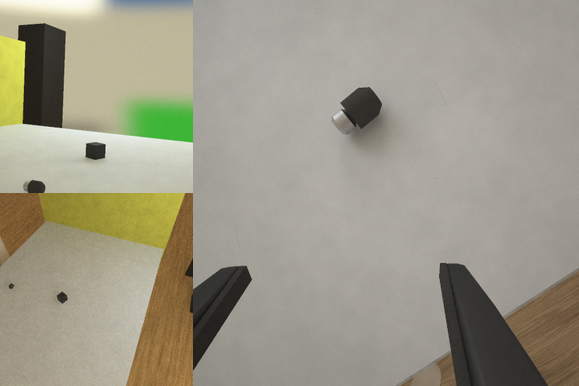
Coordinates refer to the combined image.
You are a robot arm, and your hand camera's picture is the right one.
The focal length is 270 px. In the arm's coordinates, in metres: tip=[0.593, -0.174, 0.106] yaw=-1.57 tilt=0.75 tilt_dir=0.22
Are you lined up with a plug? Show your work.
Plug: pixel (357, 110)
Going straight down, the gripper lands at: (401, 262)
Offset right in the picture ≈ -0.027 m
Offset up in the picture ≈ 0.109 m
Picture right, in the arm's axes = (cos(yaw), sin(yaw)) = (cos(-1.57), sin(-1.57)) = (0.001, -1.000)
Picture up, in the arm's axes = (-sin(yaw), cos(yaw)) = (1.000, 0.001)
Move = offset right × picture right + offset up × picture up = -0.027 × (0.001, -1.000) + 0.109 × (1.000, 0.001) = (0.109, 0.027) m
Goal = tip + move = (0.593, -0.174) + (0.109, 0.027) = (0.702, -0.147) m
Distance to move = √(0.109² + 0.027²) = 0.112 m
Lined up (within 0.02 m)? 0.112 ≥ 0.02, so no
